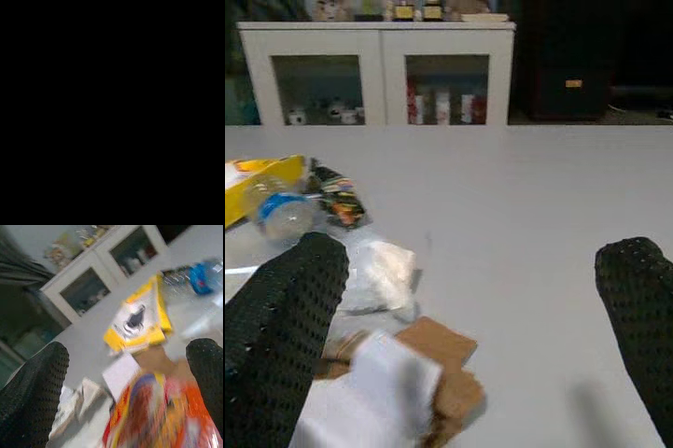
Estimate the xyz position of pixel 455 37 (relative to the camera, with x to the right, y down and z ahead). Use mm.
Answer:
(18, -502, 1008)

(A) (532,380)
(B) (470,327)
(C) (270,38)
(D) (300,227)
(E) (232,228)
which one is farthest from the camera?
(C) (270,38)

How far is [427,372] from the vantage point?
170mm

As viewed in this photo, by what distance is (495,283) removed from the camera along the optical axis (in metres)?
0.284

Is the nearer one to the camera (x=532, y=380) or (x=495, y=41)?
(x=532, y=380)

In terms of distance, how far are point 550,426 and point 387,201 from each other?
287 mm

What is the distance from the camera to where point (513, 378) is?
0.688ft

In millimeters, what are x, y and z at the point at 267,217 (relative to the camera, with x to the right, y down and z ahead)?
(-147, -6, 303)

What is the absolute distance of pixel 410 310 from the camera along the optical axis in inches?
9.38

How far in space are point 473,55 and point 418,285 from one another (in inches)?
36.66

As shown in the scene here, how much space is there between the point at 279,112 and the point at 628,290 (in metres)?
1.171

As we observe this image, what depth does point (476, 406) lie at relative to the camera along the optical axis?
0.196m

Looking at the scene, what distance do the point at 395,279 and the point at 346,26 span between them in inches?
37.46

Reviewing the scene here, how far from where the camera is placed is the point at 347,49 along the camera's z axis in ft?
3.300

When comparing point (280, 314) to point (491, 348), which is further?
point (491, 348)

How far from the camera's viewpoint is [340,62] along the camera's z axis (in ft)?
3.394

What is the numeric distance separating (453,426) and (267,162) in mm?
392

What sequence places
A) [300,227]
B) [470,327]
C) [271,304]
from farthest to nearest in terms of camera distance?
[300,227] > [470,327] > [271,304]

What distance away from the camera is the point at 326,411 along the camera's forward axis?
164 millimetres

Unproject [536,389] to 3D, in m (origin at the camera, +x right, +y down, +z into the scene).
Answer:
(0.047, 0.089, 0.203)

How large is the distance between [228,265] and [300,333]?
28.4 centimetres

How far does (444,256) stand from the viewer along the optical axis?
318 millimetres

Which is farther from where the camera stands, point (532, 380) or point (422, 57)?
point (422, 57)
